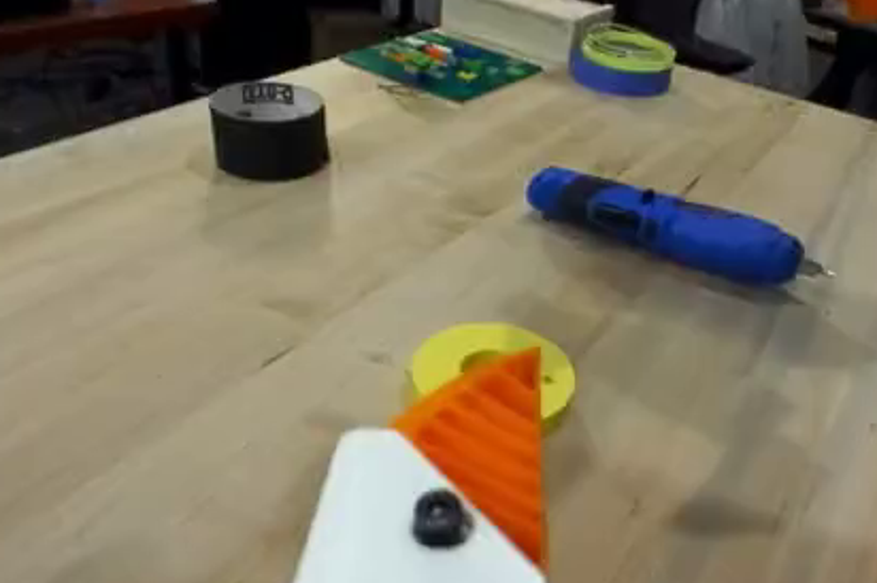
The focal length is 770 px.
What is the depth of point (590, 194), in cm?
57.5
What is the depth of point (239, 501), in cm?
35.0
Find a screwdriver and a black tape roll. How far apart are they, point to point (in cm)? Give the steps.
Screwdriver: pixel (726, 243), depth ≈ 54.2 cm
Black tape roll: pixel (267, 113), depth ≈ 58.8 cm
Difference across the image ≈ 35.4 cm
Depth difference = 58.8 − 54.2 = 4.6 cm
Straight-line distance = √(difference across the image² + depth difference²) = √(35.4² + 4.6²) = 35.7 cm
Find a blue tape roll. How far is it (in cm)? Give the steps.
Pixel: (607, 81)
Edge pixels: (571, 67), (667, 87)
Span in pixels = √((667 − 571)² + (87 − 67)²) = 98 px
Real span ≈ 11.2 cm
Depth = focal length × real span ÷ span in pixels = 770 × 11.2 ÷ 98 = 88.0 cm
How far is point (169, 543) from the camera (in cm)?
32.7
